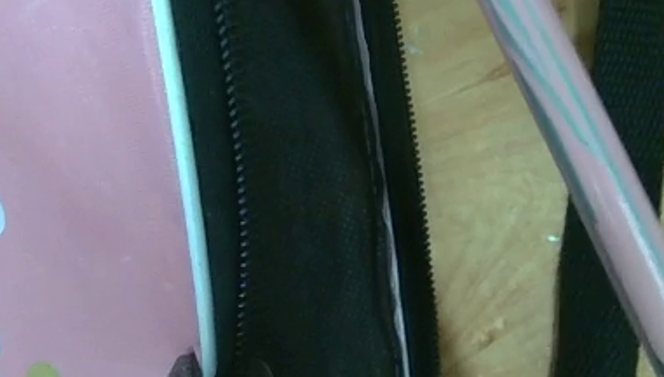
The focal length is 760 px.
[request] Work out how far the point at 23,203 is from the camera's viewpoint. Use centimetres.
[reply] 17.0 cm
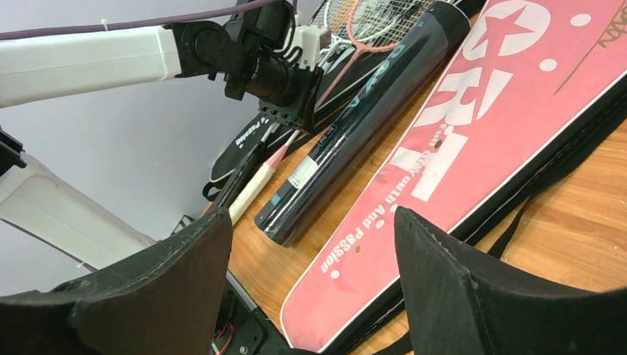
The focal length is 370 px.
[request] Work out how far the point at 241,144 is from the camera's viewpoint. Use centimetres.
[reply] 75.5 cm
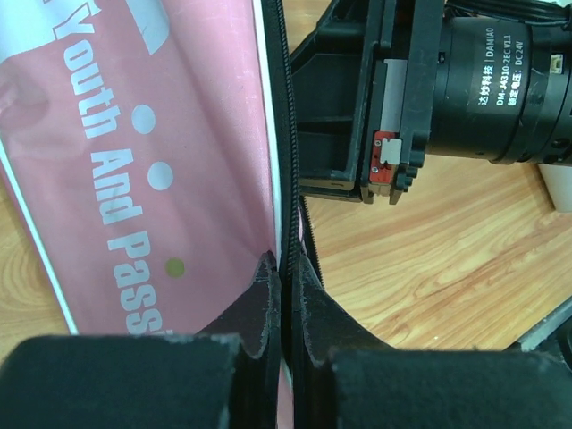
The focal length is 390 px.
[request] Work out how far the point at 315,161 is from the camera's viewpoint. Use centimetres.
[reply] 15.7 cm
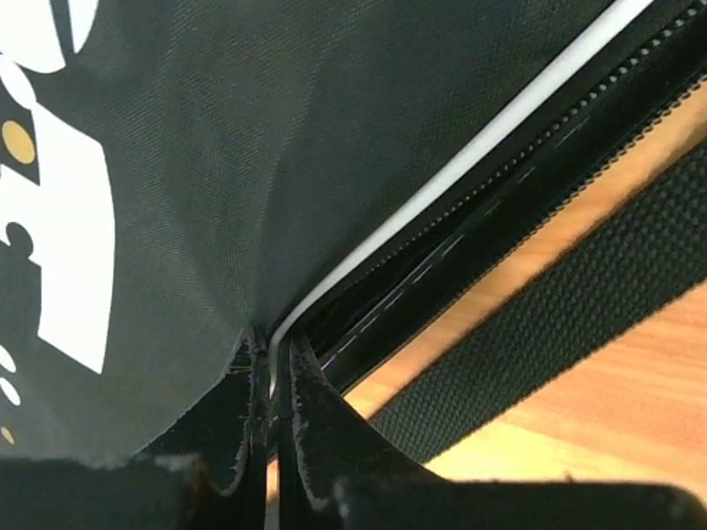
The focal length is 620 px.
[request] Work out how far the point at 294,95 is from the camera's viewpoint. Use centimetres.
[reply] 11.1 cm
